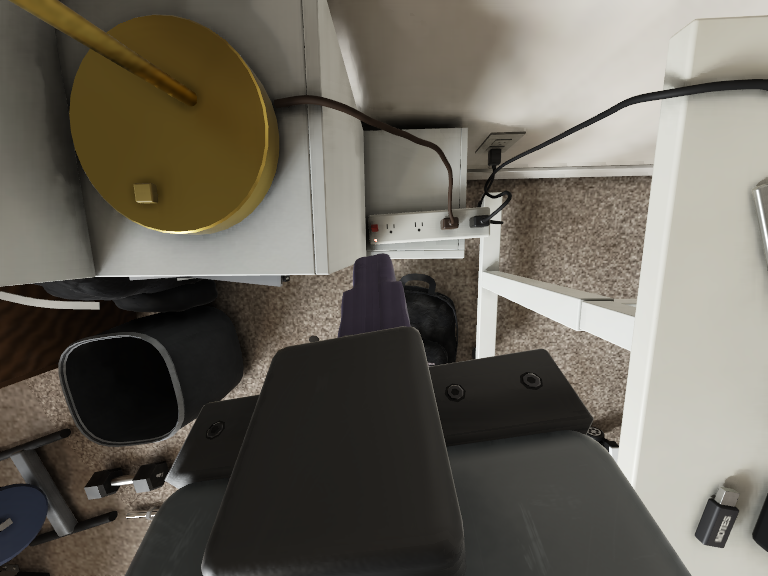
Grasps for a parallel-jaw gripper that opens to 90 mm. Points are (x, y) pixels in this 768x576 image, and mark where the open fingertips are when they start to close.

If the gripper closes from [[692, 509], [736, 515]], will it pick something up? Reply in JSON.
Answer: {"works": true}

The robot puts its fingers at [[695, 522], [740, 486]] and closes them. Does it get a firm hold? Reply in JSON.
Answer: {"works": false, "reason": "slips"}

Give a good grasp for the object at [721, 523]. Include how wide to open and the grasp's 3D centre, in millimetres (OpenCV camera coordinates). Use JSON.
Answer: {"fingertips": [[695, 547], [734, 477]], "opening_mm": 73, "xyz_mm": [286, 194, 238]}

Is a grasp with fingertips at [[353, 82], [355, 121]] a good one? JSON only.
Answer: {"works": false, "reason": "misses"}

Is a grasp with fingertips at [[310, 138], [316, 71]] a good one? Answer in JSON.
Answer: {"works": true}

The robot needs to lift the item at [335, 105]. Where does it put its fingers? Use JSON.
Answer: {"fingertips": [[308, 86], [311, 124]]}

